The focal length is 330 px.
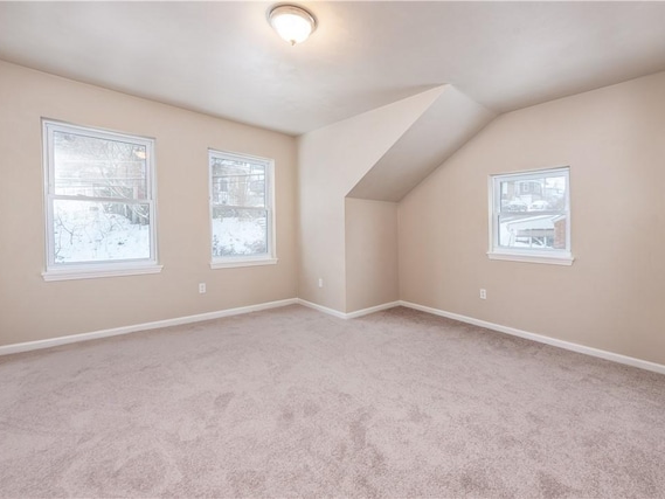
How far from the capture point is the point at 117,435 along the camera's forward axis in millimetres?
1875

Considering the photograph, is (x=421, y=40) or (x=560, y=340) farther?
(x=560, y=340)

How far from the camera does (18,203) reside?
3052mm

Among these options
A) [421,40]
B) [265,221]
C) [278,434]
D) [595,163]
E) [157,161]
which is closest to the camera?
[278,434]

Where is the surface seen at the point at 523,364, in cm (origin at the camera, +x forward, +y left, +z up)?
(270, -164, -98)

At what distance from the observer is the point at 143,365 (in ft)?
9.22

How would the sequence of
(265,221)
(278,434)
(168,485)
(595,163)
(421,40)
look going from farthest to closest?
1. (265,221)
2. (595,163)
3. (421,40)
4. (278,434)
5. (168,485)

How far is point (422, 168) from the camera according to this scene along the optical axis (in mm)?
4031

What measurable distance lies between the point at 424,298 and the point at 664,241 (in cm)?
249

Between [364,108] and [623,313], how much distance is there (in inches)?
126

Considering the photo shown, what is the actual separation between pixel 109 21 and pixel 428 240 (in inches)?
147

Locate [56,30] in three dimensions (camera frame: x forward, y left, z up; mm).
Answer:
(2421, 1963, 1564)

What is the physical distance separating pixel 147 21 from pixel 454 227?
3.49 m

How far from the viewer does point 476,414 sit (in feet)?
6.52

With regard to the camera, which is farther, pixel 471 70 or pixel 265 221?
pixel 265 221

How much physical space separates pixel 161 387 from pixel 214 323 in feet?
5.23

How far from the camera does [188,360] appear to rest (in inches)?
114

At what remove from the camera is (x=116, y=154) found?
3.59 metres

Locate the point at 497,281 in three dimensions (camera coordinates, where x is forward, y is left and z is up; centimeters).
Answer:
(360, -188, -36)

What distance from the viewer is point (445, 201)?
404cm

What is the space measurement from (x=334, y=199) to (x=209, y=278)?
1.89 m

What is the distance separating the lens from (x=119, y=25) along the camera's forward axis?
2290mm
